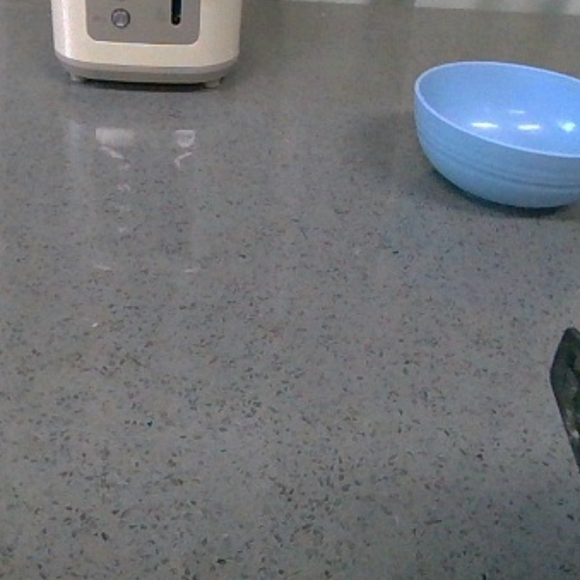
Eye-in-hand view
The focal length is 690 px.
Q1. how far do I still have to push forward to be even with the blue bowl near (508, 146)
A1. 10.1 in.

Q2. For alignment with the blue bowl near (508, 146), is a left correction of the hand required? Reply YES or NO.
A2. NO.

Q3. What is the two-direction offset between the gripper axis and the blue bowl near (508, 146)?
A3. 6.3 in right, 3.3 in down.

